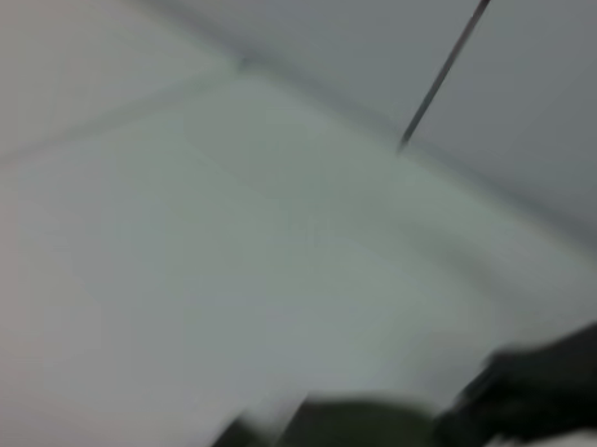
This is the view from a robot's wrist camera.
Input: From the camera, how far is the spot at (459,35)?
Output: 70.2 centimeters
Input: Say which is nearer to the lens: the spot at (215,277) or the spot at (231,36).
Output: the spot at (215,277)
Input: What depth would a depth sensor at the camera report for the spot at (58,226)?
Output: 45.7 centimeters
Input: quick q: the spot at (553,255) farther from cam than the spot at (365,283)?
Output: yes
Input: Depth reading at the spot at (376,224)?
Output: 62.4 centimeters
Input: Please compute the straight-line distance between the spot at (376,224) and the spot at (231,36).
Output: 27.7 centimeters
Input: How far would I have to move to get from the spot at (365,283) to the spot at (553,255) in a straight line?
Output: 24.8 centimeters
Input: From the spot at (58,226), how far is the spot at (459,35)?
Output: 40.9 centimeters
